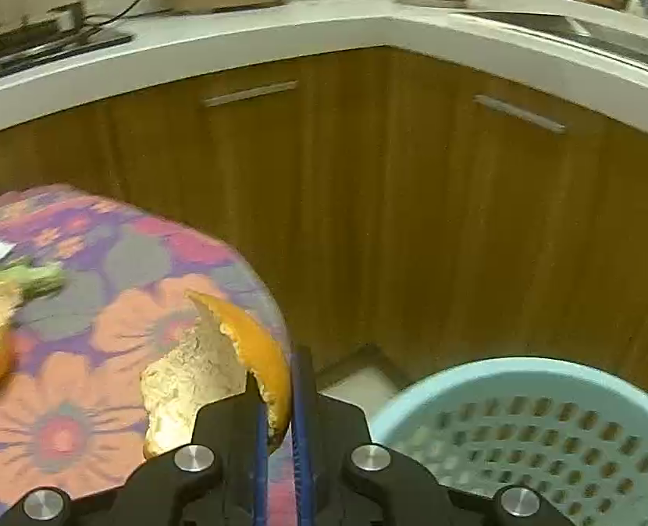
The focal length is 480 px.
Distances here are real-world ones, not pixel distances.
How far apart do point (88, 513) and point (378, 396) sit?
42.24 inches

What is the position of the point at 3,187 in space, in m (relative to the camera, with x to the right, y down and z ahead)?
(-0.400, -0.093, 0.502)

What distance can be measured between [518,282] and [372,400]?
1.716ft

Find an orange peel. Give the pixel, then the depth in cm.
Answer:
(205,374), 13.6 cm

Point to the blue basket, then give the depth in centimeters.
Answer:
[635,421], 28.2 centimeters

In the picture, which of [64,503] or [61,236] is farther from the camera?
[61,236]

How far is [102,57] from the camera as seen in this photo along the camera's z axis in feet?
1.641

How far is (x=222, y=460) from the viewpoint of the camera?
7.9 cm

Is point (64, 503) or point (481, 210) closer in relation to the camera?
point (64, 503)

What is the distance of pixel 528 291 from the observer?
67.2 cm

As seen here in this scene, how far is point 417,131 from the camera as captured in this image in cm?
75.5

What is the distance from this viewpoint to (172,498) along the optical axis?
2.62 inches

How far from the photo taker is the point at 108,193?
59.7 cm

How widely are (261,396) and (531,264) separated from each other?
2.094 ft

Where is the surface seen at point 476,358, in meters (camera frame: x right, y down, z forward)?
(0.275, 0.171, 0.823)

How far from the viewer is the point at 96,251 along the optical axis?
34.3 cm

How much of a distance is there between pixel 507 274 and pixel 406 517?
2.251 feet

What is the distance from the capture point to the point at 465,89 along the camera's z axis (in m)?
0.635
